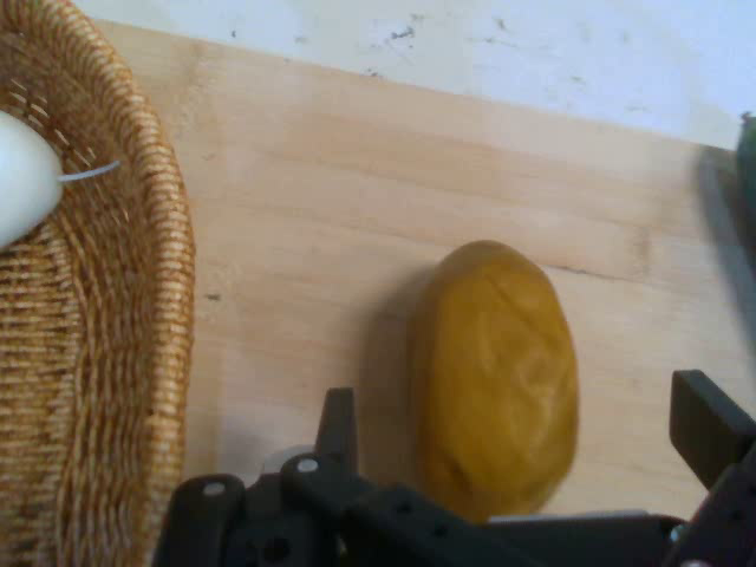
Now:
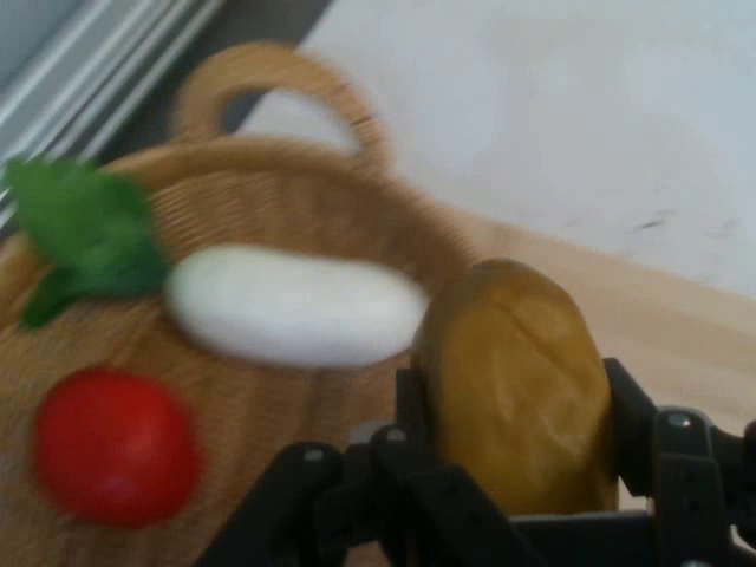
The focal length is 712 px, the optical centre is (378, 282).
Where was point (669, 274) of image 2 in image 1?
[439, 90]
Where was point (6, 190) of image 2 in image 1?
out of view
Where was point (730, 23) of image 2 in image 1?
out of view
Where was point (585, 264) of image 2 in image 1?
[330, 86]
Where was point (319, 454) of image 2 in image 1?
on the gripper
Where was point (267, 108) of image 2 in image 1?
out of view
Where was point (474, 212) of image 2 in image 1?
[166, 27]
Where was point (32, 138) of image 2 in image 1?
out of view
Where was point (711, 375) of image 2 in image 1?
[503, 212]
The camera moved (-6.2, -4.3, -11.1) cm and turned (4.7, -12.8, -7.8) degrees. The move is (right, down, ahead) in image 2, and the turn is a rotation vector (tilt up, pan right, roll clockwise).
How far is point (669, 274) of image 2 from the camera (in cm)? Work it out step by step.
Match in image 1: (439, 90)
Lens distortion: small
Corrected for the turn = (439, 90) rotated by (-4.7, 12.8, 7.8) degrees = (625, 165)
Shift in y = 165 − 274 = -109 px
Pixels from centre = 165 − 282 = -117 px
Depth = (focal length × move down − pixels from centre × move ahead) ÷ shift = (712 × (-4.3) − (-117) × (-11.1)) ÷ (-109) = (-3061.6 − 1298.7) ÷ (-109) = -4360.3 ÷ (-109) = 40.0 cm
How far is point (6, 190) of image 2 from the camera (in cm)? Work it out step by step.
Match in image 1: out of view, so can't triangulate
Estimated depth ≈ 37.1 cm
